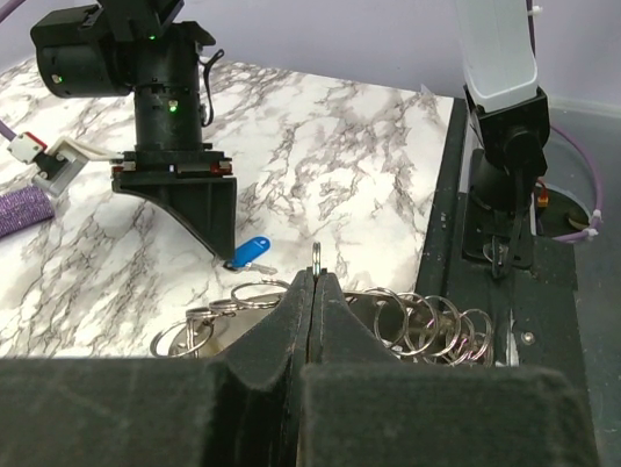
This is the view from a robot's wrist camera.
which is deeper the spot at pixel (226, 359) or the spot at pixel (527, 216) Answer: The spot at pixel (527, 216).
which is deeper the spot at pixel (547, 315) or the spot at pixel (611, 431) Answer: The spot at pixel (547, 315).
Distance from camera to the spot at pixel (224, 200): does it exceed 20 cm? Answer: Yes.
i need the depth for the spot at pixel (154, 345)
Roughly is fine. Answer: Roughly 39 cm.
